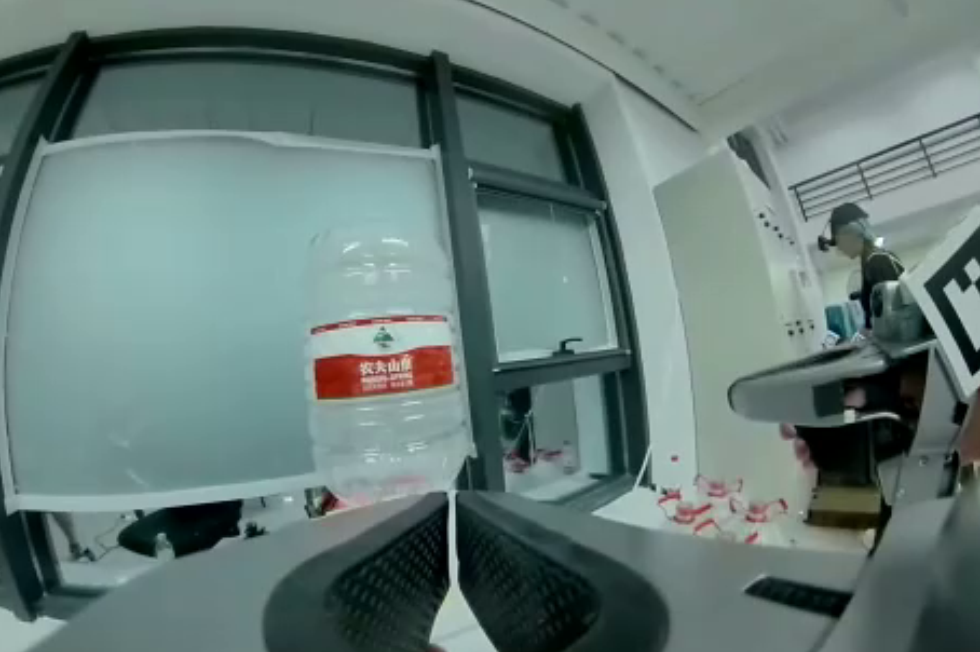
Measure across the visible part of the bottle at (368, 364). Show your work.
True size ≈ 21.0 cm
Opposite edges: (307, 372), (457, 355)
Apparent size = sqrt((457 - 307)^2 + (372 - 355)^2) = 151 px
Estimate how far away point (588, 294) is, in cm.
147.2
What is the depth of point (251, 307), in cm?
89.3
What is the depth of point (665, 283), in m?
1.284
